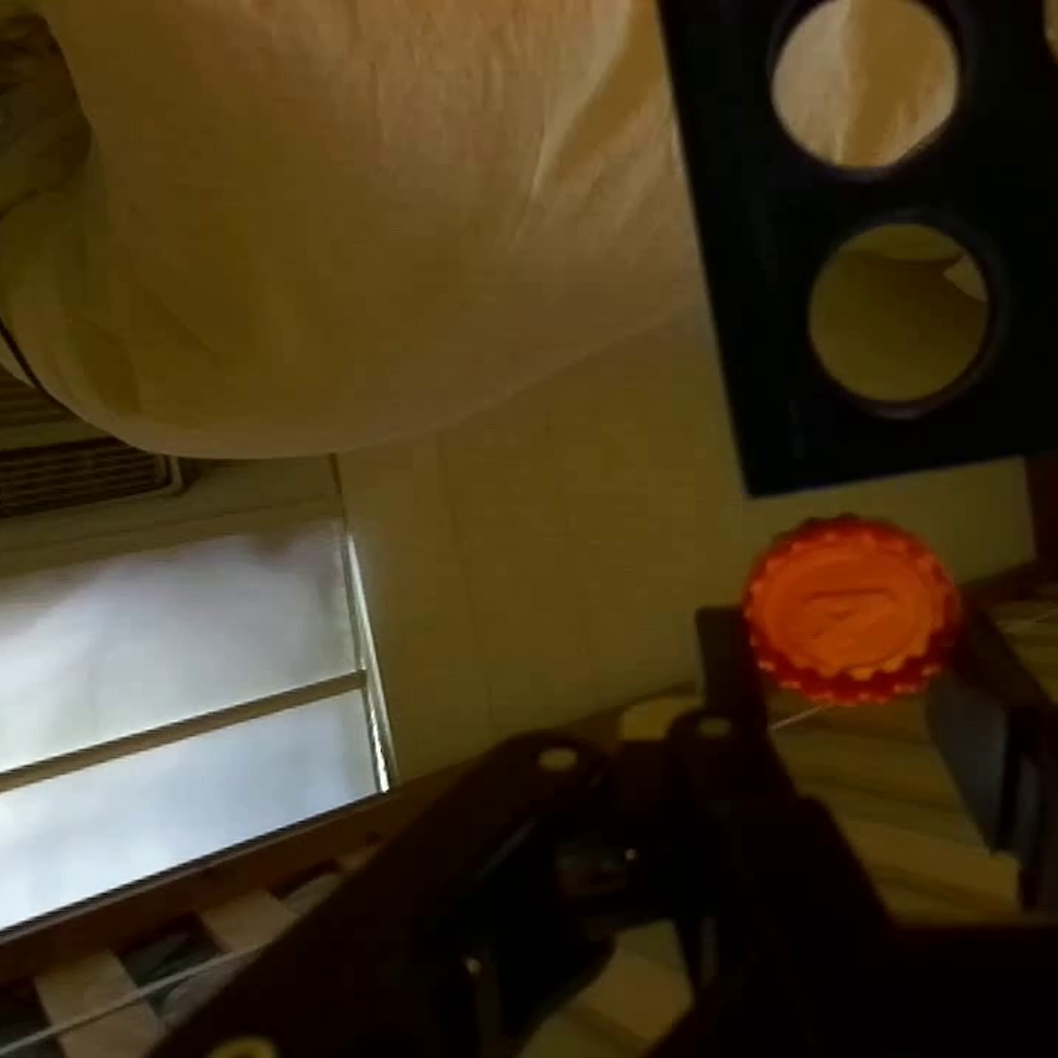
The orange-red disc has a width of 3 centimeters.
